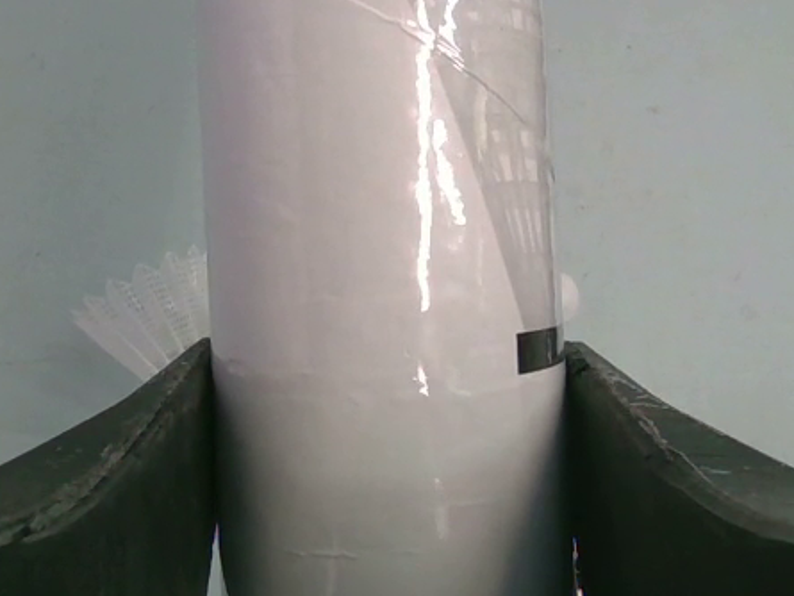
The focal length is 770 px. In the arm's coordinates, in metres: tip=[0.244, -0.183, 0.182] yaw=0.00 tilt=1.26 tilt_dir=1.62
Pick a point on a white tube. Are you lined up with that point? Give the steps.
White tube: at (388, 366)
Where the gripper would land if it went straight down: (397, 358)
Error right in the image: about 0.005 m
Error up in the image: about -0.012 m
Image right, in the arm's axes = (cos(yaw), sin(yaw)) = (cos(0.00), sin(0.00)) = (1.000, 0.000)
Image up, in the arm's axes = (-sin(yaw), cos(yaw)) = (0.000, 1.000)
Move = error right * image right + error up * image up = 0.005 * (1.000, 0.000) + (-0.012) * (0.000, 1.000) = (0.005, -0.012) m
New position = tip + move = (0.244, -0.183) + (0.005, -0.012) = (0.249, -0.195) m
Distance to move = sqrt(0.005^2 + (-0.012)^2) = 0.013 m
Lined up (within 0.02 m)? 0.013 < 0.02, so yes
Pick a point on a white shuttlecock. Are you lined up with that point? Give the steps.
White shuttlecock: at (141, 322)
Where the gripper would land if it went straight down: (397, 358)
Error right in the image: about -0.121 m
Error up in the image: about 0.053 m
Image right, in the arm's axes = (cos(yaw), sin(yaw)) = (cos(0.00), sin(0.00)) = (1.000, 0.000)
Image up, in the arm's axes = (-sin(yaw), cos(yaw)) = (0.000, 1.000)
Move = error right * image right + error up * image up = -0.121 * (1.000, 0.000) + 0.053 * (0.000, 1.000) = (-0.121, 0.053) m
New position = tip + move = (0.244, -0.183) + (-0.121, 0.053) = (0.123, -0.130) m
Distance to move = sqrt((-0.121)^2 + 0.053^2) = 0.132 m
Lined up (within 0.02 m)? 0.132 >= 0.02, so no
